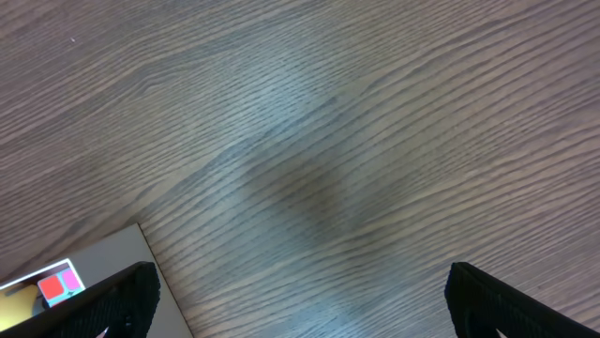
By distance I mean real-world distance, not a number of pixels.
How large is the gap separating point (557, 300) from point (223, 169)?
35.4cm

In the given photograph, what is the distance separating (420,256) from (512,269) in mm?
94

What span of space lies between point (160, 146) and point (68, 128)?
0.087 meters

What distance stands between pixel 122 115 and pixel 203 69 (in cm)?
8.7

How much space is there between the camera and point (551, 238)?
0.296 meters

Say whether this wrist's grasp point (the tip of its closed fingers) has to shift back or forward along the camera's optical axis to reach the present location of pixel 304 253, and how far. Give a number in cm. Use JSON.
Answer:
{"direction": "forward", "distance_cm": 19.7}

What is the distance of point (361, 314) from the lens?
29.7cm

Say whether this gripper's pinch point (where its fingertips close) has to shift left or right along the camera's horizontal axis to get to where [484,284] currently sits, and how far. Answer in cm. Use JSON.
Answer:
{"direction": "right", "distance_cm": 4.8}

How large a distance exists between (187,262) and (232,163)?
104 mm

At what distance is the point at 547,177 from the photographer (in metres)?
0.292

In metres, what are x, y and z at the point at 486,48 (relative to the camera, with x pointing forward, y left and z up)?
(0.282, -0.177, 0.112)

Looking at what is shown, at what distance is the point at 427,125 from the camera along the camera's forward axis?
286 mm

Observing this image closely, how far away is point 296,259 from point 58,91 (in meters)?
0.271

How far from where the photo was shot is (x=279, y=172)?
11.27 inches

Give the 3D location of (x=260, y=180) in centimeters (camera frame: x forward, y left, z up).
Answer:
(28.6, 3.5, -1.2)

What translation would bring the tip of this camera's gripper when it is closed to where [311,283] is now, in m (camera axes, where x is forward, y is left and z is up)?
(0.199, -0.014, -0.077)

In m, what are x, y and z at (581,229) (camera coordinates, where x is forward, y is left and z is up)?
(0.296, -0.279, -0.061)

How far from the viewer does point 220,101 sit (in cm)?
28.1

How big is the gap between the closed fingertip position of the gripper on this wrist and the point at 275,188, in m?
0.194

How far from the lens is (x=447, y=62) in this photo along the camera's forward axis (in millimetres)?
282

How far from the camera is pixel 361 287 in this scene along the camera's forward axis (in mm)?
295

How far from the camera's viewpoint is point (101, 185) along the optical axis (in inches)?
11.17
